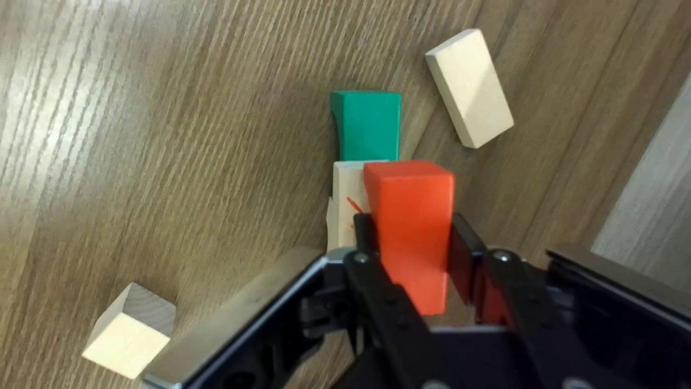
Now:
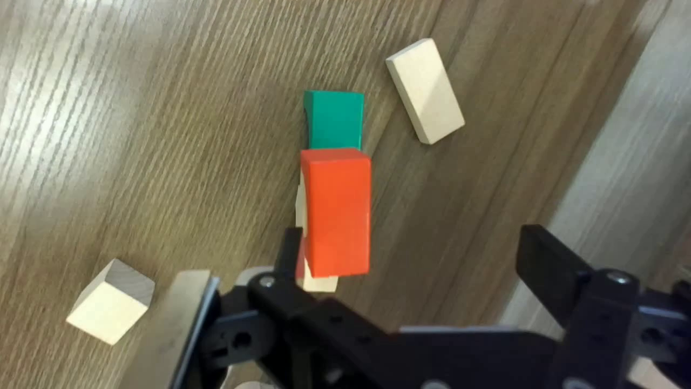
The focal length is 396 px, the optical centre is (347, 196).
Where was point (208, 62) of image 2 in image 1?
[228, 64]
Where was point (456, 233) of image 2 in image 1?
[501, 243]
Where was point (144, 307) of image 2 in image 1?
[166, 337]
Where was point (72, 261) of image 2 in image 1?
[86, 286]
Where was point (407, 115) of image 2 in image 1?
[448, 115]
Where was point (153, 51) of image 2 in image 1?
[167, 53]
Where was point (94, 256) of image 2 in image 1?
[110, 280]
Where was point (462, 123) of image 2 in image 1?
[511, 123]
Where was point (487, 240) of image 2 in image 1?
[533, 250]
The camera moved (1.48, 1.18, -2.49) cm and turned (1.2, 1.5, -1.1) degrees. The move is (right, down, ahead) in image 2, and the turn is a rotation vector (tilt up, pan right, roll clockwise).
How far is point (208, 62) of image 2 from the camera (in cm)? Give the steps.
Same point in image 1: (228, 64)
Lens distortion: small
Corrected for the turn = (228, 64) rotated by (-1.2, -1.5, 1.1) degrees = (220, 70)
Shift in x = 220 - 208 = 12 px
Pixels from centre = 220 - 347 = -127 px
Depth = (focal length * move right - pixels from centre * move ahead) / shift = (396 * 1.48 - (-127) * (-2.49)) / 12 = (586.08 - 316.23) / 12 = 269.85 / 12 = 22.5 cm
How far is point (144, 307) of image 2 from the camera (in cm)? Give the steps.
Same point in image 1: (166, 337)
Lens distortion: small
Corrected for the turn = (166, 337) rotated by (-1.2, -1.5, 1.1) degrees = (149, 345)
Shift in y = 345 - 307 = 38 px
Pixels from centre = 345 - 196 = 149 px
Depth = (focal length * move down - pixels from centre * move ahead) / shift = (396 * 1.18 - 149 * (-2.49)) / 38 = (467.28 - (-371.01)) / 38 = 838.29 / 38 = 22.1 cm
